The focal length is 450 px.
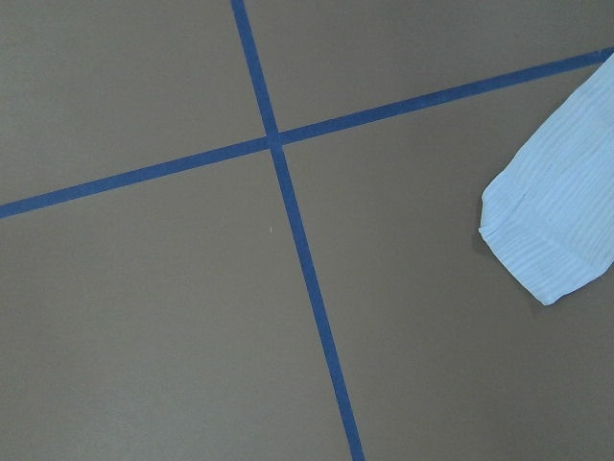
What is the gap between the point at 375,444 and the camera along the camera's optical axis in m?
0.36

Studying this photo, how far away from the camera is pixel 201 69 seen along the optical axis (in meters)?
0.35

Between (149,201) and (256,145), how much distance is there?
9.6 centimetres

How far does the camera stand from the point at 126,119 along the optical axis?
35.3 centimetres

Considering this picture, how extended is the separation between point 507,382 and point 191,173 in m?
0.31

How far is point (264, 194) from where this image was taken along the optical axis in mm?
357

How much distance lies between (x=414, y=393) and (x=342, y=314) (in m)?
0.09

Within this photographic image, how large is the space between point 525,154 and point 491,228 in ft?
0.21

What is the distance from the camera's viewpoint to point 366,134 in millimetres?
356

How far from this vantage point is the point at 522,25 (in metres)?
0.35

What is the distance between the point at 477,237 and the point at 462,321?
0.07m

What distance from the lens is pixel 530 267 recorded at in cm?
35.9

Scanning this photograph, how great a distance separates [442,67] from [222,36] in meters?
0.18

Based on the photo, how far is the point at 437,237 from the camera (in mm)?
359

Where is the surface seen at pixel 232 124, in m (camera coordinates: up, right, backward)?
(0.086, -0.059, -0.354)

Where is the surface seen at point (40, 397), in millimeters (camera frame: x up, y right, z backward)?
(-133, -216, -359)

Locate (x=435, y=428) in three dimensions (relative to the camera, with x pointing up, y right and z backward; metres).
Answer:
(-0.160, 0.104, -0.364)

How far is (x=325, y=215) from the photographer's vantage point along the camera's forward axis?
35.8 cm
